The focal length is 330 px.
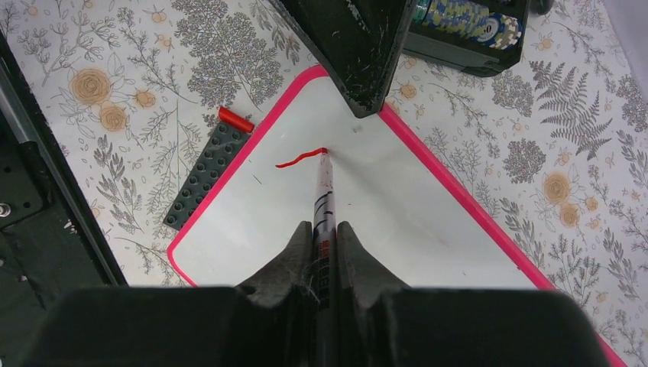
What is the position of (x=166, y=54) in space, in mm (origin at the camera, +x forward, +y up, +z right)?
(366, 148, -180)

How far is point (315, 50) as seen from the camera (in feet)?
0.45

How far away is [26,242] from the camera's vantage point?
340mm

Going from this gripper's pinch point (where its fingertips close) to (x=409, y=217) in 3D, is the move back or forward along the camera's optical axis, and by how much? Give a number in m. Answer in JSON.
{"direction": "forward", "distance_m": 0.047}

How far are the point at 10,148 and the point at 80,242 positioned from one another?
0.12 m

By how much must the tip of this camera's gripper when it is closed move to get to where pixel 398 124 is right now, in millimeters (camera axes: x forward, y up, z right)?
(16, 50, 36)

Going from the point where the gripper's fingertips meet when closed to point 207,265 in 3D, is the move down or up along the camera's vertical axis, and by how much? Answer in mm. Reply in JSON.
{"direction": "down", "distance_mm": 53}

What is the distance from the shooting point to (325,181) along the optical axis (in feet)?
0.54

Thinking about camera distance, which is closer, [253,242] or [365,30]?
[365,30]

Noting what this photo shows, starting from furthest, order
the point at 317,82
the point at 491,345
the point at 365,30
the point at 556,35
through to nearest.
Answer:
1. the point at 556,35
2. the point at 317,82
3. the point at 365,30
4. the point at 491,345

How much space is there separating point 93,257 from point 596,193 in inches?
24.66

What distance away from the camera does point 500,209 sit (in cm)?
42.2

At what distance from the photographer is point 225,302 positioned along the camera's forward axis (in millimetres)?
32

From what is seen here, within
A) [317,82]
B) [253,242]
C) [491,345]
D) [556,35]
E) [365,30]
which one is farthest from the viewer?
[556,35]

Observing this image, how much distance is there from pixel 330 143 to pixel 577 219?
0.42 metres

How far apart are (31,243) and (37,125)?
0.406 ft

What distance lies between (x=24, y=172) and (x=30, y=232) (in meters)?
0.06

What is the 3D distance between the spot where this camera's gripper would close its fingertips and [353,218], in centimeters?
6.9

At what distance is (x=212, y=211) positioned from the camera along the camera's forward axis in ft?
0.83

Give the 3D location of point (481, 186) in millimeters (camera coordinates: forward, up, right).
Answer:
(419, 0, 196)

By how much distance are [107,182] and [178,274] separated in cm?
12.6

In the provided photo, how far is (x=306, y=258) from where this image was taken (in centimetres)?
9.7

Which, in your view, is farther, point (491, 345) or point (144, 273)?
point (144, 273)

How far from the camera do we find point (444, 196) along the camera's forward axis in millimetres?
178

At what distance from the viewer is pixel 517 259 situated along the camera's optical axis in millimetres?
177

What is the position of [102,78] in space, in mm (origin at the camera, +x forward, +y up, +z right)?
(356, 118, -245)

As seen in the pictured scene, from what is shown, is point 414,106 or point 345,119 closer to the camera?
point 345,119
